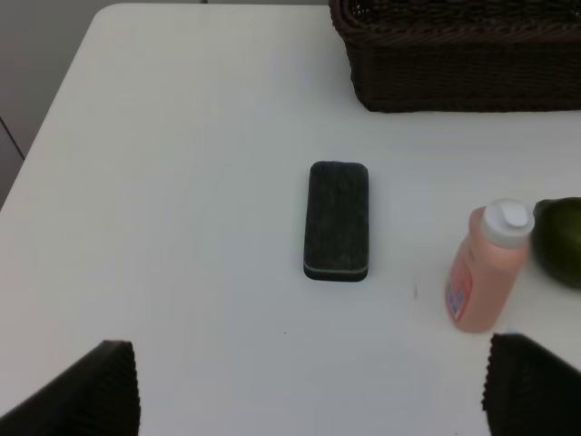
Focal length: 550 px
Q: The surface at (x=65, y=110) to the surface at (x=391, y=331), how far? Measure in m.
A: 0.329 m
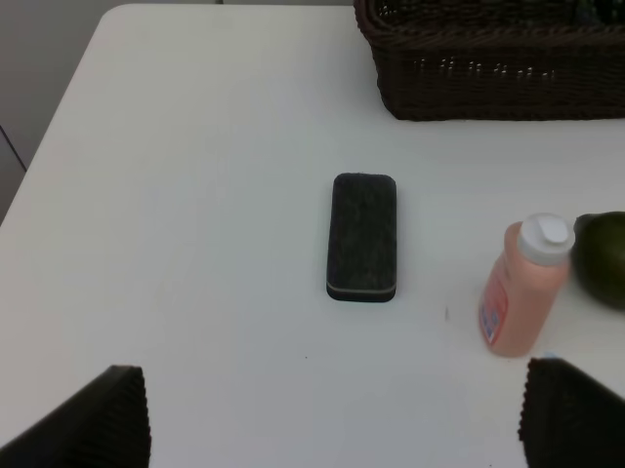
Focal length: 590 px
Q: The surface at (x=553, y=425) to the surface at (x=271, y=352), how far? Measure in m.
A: 0.315 m
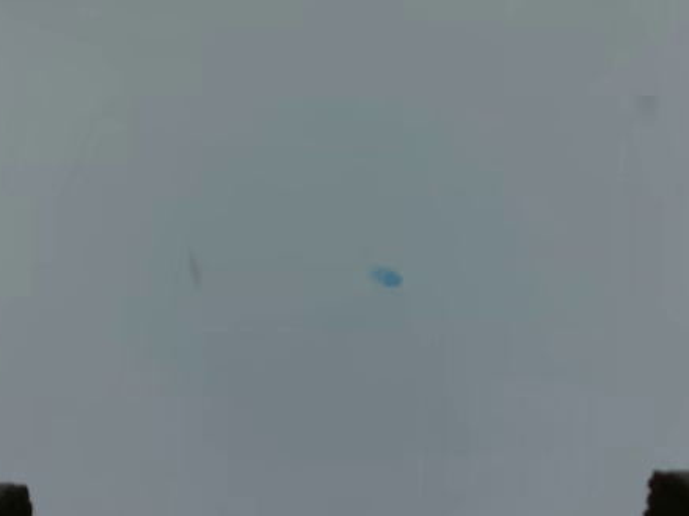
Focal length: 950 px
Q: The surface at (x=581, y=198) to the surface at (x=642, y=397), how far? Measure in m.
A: 0.079 m
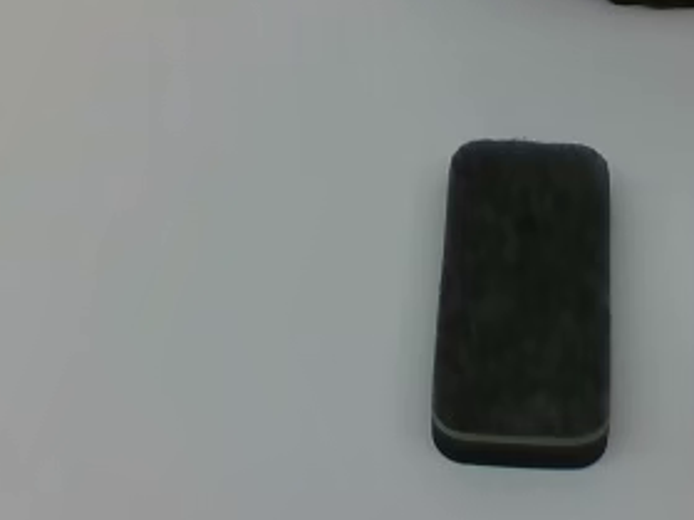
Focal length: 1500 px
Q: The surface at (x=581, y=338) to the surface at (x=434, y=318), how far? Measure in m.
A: 0.042 m
